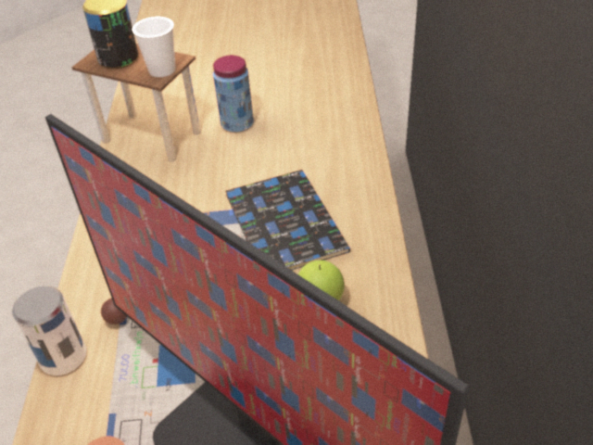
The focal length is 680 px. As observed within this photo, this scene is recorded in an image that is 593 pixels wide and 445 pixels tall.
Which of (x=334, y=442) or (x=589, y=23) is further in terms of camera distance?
(x=589, y=23)

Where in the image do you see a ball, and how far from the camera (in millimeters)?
[111, 313], 981 millimeters

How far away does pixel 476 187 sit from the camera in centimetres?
147.5

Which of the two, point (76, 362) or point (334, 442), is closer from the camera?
point (334, 442)

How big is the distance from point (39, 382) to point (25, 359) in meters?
1.03

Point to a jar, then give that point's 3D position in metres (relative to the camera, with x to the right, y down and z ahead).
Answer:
(233, 93), at (-0.118, -0.241, 1.268)

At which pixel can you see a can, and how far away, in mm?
(49, 330), 880 mm

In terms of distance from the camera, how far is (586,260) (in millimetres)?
915

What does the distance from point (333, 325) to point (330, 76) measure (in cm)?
101.7

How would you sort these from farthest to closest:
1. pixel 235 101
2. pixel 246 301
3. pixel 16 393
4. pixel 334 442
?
pixel 16 393 > pixel 235 101 > pixel 334 442 > pixel 246 301

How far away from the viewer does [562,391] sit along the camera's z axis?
102.9cm

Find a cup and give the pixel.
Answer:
(157, 45)

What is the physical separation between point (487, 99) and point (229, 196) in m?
0.56

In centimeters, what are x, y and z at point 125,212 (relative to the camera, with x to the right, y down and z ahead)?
(-17.7, -1.0, 70.5)

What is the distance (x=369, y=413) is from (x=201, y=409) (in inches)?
14.80

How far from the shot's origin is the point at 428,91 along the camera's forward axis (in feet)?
6.43

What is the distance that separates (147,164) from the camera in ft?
4.19

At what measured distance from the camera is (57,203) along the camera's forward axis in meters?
2.34

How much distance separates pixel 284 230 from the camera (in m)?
1.12

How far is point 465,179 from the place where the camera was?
61.87 inches

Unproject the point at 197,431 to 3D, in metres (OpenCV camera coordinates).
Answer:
(-0.126, 0.266, 0.865)
